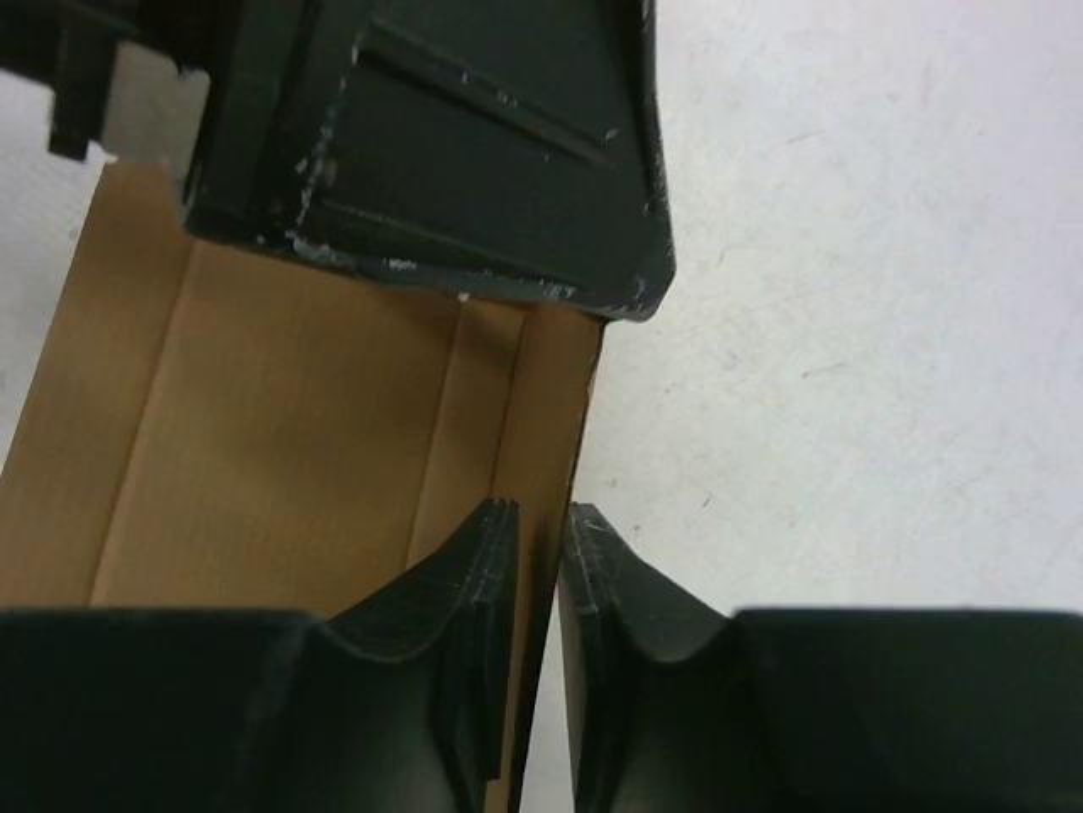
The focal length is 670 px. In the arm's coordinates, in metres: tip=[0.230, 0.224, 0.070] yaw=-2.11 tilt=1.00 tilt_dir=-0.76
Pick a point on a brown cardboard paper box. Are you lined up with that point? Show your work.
Brown cardboard paper box: at (254, 431)
Going straight down, the gripper lands at: (461, 481)
Offset right in the image ≈ -0.062 m
Offset up in the image ≈ 0.014 m
Image right, in the arm's axes = (cos(yaw), sin(yaw)) = (cos(-2.11), sin(-2.11)) = (-0.513, -0.858)
Image up, in the arm's axes = (-sin(yaw), cos(yaw)) = (0.858, -0.513)
Move = offset right × image right + offset up × image up = -0.062 × (-0.513, -0.858) + 0.014 × (0.858, -0.513) = (0.044, 0.046) m
New position = tip + move = (0.230, 0.224) + (0.044, 0.046) = (0.274, 0.270) m
Length of the move = √(0.044² + 0.046²) = 0.064 m
Lined up (within 0.02 m)? 0.064 ≥ 0.02, so no
